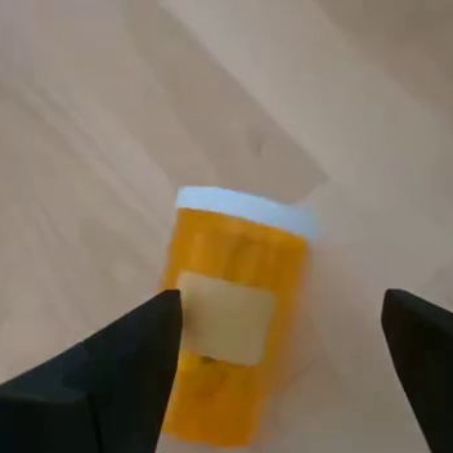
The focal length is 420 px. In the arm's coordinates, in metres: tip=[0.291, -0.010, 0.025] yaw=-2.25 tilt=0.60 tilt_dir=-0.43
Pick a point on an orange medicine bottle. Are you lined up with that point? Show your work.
Orange medicine bottle: at (233, 315)
Spot straight below the gripper: (285, 307)
Offset right in the image ≈ -0.015 m
Offset up in the image ≈ -0.003 m
Image right, in the arm's axes = (cos(yaw), sin(yaw)) = (cos(-2.25), sin(-2.25)) = (-0.628, -0.778)
Image up, in the arm's axes = (-sin(yaw), cos(yaw)) = (0.778, -0.628)
Move = offset right × image right + offset up × image up = -0.015 × (-0.628, -0.778) + (-0.003) × (0.778, -0.628) = (0.007, 0.014) m
New position = tip + move = (0.291, -0.010) + (0.007, 0.014) = (0.298, 0.004) m
Distance to move = √(0.007² + 0.014²) = 0.016 m
Lined up (within 0.02 m)? 0.016 < 0.02, so yes
